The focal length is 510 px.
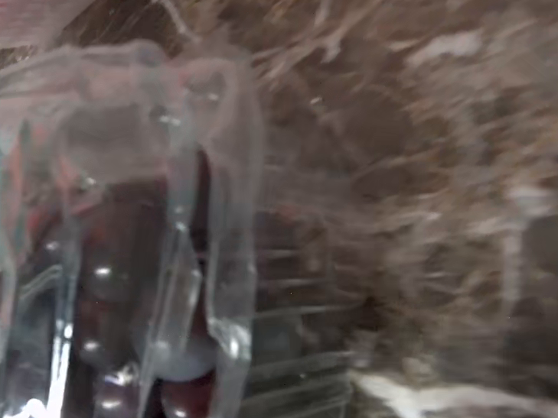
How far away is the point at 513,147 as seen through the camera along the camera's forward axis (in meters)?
0.112

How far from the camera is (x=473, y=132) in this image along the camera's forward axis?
0.386 ft

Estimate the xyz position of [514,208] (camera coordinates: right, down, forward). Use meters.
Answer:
(0.045, 0.001, 0.111)

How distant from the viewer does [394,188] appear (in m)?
0.130

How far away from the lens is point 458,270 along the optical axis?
0.118 meters

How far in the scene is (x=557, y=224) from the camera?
106mm

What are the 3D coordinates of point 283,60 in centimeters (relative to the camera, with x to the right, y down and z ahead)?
(0.0, -3.9, 15.6)

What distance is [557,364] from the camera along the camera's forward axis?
105 mm

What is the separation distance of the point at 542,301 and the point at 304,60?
8.3cm

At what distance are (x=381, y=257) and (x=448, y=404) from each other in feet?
0.112

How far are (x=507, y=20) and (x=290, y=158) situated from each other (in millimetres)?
61

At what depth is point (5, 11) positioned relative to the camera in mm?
204

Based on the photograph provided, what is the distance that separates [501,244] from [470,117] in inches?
1.02

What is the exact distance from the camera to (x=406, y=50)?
0.424 ft

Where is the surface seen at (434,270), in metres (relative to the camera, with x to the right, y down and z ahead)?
(0.033, 0.013, 0.122)

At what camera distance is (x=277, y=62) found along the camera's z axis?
0.158 metres

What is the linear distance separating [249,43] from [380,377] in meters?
0.100
